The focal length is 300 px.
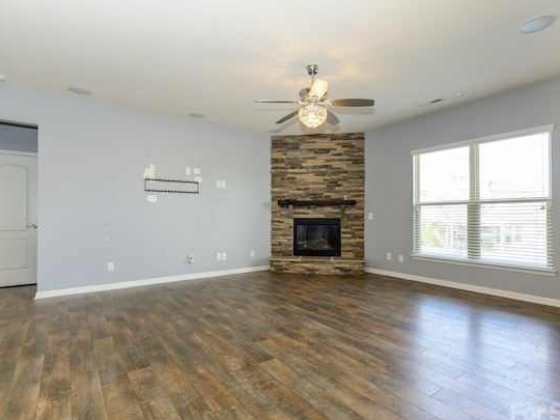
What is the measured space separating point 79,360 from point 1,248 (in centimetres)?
379

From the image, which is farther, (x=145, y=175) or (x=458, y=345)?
(x=145, y=175)

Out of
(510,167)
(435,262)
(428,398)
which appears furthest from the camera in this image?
(435,262)

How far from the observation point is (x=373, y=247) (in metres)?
5.82

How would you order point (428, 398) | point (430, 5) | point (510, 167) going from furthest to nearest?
point (510, 167), point (430, 5), point (428, 398)

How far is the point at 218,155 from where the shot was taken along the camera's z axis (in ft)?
18.7

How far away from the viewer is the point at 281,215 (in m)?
6.27

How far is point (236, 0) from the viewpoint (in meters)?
2.38

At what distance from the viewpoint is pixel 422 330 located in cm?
285

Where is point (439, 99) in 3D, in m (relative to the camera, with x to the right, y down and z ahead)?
(2.31, -1.61, 4.31)

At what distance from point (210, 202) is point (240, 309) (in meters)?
2.55

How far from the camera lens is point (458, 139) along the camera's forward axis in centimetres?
457

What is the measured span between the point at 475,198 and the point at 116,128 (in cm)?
559

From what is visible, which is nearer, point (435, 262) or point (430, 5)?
point (430, 5)

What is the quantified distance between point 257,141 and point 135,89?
2595 millimetres

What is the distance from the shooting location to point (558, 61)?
324 cm

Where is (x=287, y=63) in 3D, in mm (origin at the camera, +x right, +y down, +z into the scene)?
(88, -1601, 3296)

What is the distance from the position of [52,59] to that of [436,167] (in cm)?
540

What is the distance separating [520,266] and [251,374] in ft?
12.7

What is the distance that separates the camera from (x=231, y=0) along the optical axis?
2377 mm

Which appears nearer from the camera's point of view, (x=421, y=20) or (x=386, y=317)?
(x=421, y=20)

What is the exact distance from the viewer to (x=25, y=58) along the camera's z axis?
129 inches

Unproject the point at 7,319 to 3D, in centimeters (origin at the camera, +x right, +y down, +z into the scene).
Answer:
(-295, 120, 326)
